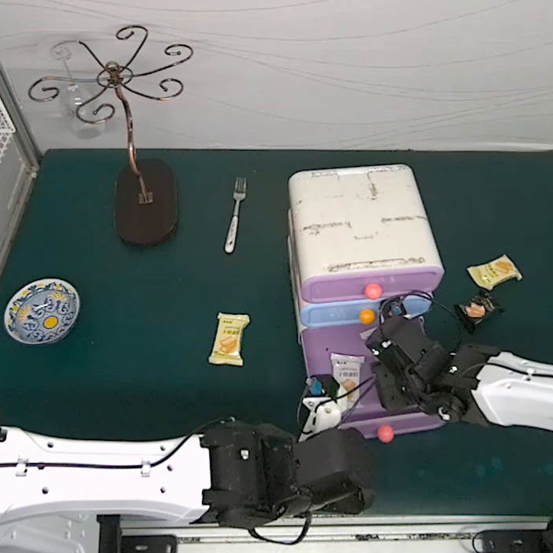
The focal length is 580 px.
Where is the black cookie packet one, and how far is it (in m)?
(470, 315), 0.984 m
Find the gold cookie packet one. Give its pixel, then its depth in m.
(229, 335), 0.948 m
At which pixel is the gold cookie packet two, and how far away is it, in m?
(489, 275), 1.031 m
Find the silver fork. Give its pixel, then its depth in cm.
(239, 191), 116.2 cm
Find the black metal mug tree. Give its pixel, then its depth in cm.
(145, 198), 112.9 cm
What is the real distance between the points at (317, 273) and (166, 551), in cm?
41.5
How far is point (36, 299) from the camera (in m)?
0.967
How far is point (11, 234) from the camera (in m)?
1.152
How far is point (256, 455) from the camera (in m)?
0.546
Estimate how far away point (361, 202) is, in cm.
85.6
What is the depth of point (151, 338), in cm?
93.8
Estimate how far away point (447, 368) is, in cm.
66.4
